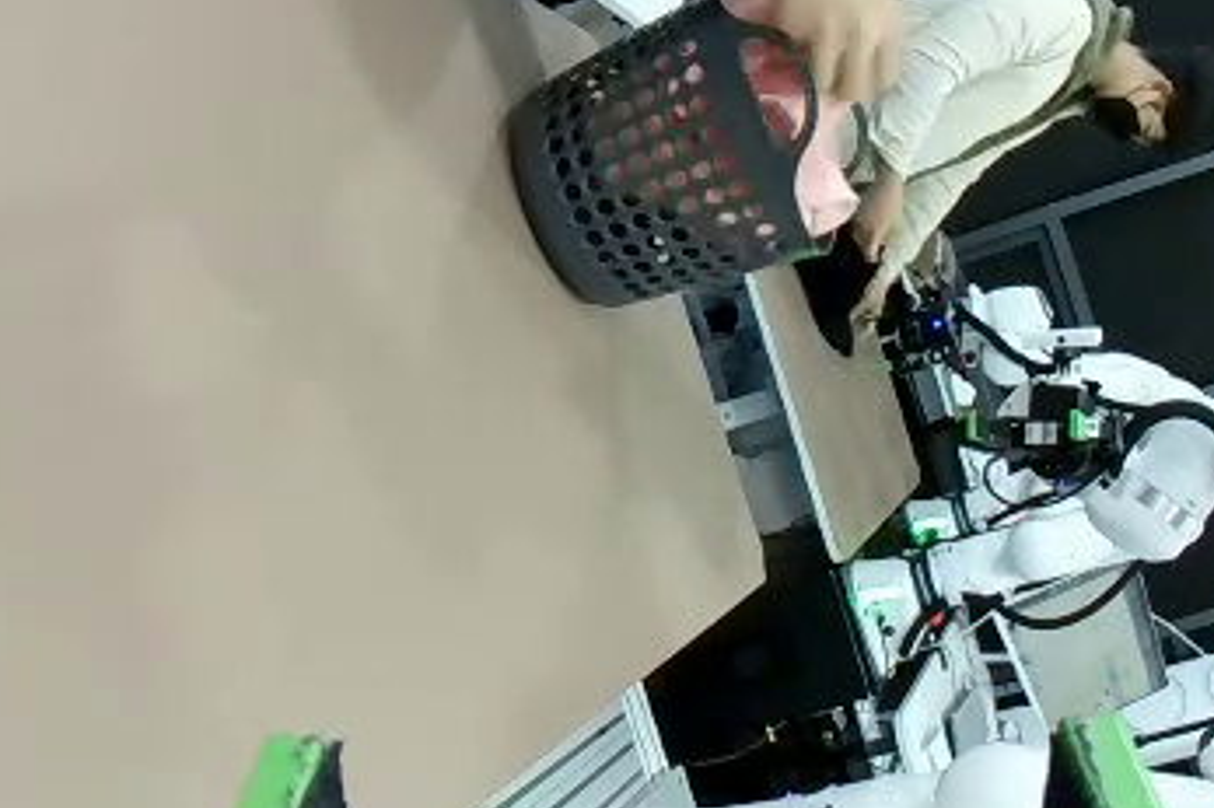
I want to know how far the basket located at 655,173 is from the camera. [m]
0.919

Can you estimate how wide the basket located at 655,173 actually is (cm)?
23.5

